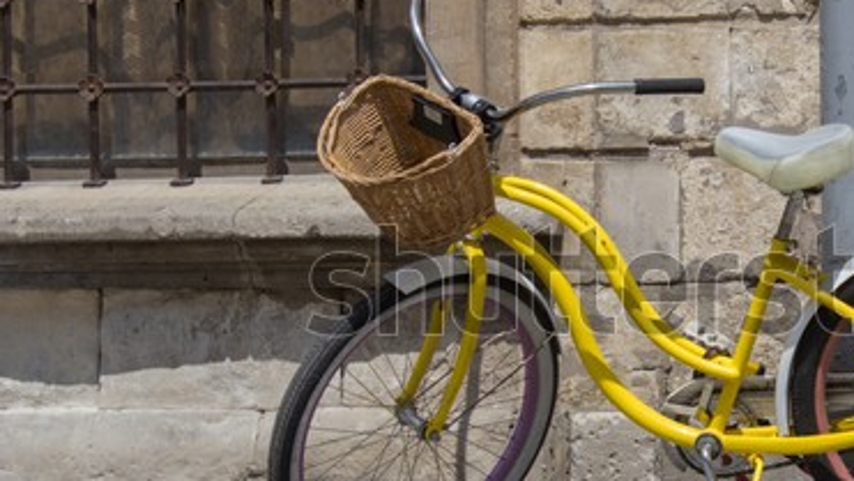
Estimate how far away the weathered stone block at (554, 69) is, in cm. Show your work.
Opposite edges: (554, 26), (554, 148)
Real size ≈ 32.8 cm
Size in pixels = 148 - 26 = 122 px
Focal length ≈ 3840 px
Distance = focal length * real size / size in pixels = 3840 * 32.8 / 122 = 1032.4 cm
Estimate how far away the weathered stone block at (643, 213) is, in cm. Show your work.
Opposite edges: (639, 158), (639, 279)
Real size ≈ 32.1 cm
Size in pixels = 279 - 158 = 121 px
Distance = focal length * real size / size in pixels = 3840 * 32.1 / 121 = 1018.7 cm
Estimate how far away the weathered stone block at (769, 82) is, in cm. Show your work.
Opposite edges: (774, 21), (774, 128)
Real size ≈ 28.2 cm
Size in pixels = 128 - 21 = 107 px
Distance = focal length * real size / size in pixels = 3840 * 28.2 / 107 = 1012.0 cm
